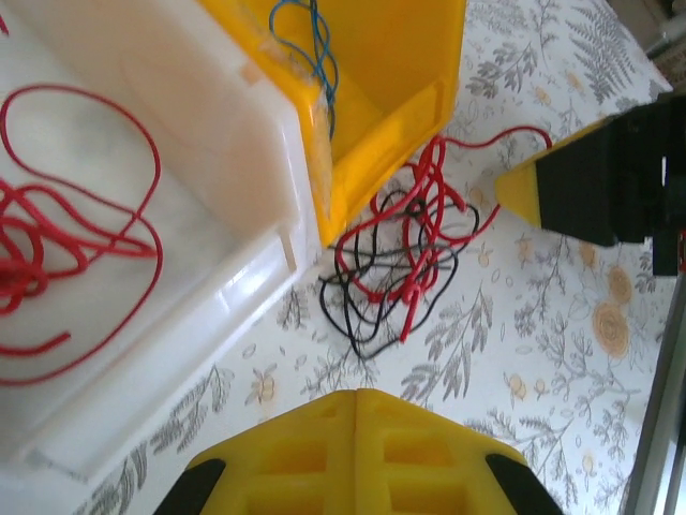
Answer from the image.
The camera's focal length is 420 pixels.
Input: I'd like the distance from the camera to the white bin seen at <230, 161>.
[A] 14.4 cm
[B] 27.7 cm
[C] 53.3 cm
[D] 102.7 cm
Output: A
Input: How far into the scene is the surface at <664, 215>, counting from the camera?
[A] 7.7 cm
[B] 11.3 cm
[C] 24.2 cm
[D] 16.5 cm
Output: D
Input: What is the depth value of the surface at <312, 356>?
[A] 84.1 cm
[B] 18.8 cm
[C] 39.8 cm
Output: B
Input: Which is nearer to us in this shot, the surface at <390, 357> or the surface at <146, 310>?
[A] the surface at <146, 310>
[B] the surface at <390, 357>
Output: A
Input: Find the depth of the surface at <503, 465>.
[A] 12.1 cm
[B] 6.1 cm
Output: B
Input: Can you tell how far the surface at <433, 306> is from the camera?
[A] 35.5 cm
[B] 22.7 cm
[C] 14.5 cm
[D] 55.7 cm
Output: B
